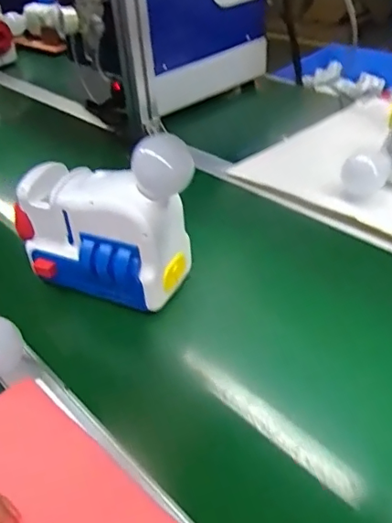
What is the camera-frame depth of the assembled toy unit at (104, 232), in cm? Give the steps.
Edges: (14, 222), (185, 222)
Actual span across the line of sight ≈ 19.2 cm
Span in the image = 185 − 14 = 171 px
Focal length ≈ 540 px
Distance from the camera = focal length × actual span ÷ span in the image = 540 × 19.2 ÷ 171 = 60.6 cm
